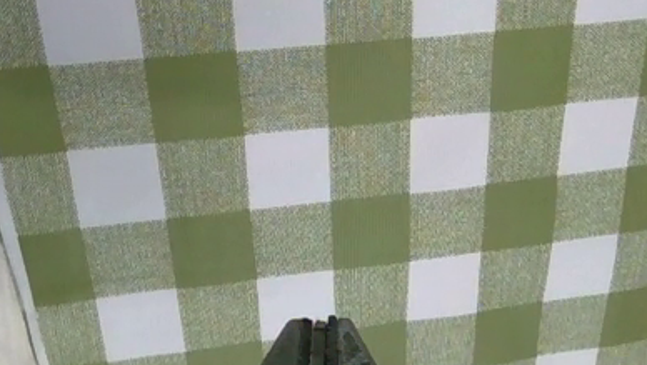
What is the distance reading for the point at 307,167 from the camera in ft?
0.718

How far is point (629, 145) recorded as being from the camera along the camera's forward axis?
0.759 ft

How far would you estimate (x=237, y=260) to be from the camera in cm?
22.7

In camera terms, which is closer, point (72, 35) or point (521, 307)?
point (72, 35)

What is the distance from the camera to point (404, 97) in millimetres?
215

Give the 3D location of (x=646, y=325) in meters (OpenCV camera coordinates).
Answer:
(0.121, 0.053, 0.261)

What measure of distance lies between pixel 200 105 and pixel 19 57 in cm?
5.0

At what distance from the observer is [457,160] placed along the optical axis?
22.4cm

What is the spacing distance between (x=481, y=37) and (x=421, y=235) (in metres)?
0.064

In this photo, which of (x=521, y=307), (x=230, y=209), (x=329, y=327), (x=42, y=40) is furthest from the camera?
(x=521, y=307)

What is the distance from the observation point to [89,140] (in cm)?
20.8

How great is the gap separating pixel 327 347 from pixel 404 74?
0.113 meters

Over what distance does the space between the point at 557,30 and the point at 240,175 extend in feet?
0.337

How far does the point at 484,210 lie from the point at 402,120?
4.2 centimetres

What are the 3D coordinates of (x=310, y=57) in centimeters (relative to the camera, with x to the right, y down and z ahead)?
(-0.3, -3.6, 20.7)

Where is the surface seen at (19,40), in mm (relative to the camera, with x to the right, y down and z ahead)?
(-80, -38, 196)

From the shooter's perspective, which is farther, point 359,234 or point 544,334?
point 544,334

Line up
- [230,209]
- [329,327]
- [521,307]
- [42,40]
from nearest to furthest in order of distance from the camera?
[329,327], [42,40], [230,209], [521,307]

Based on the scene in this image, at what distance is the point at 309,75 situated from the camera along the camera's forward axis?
209 millimetres

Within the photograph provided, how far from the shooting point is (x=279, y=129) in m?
0.213

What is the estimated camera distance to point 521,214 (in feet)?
0.770

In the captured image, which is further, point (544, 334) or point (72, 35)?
point (544, 334)
